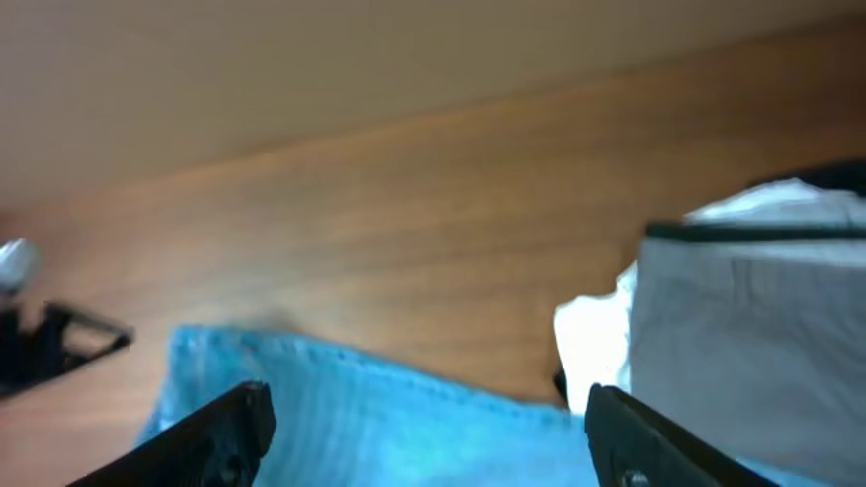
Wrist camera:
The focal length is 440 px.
- To put the grey cloth at (747, 351) at the image centre by sliding the object itself, should it move right or left?
- left
- If this picture were projected onto a translucent screen, which side would the white garment at (590, 319) be on for someone watching from behind it: left or right?
- left
- With x increasing rightward, is the step dx from the white garment at (590, 319) to the image centre positive?
- no
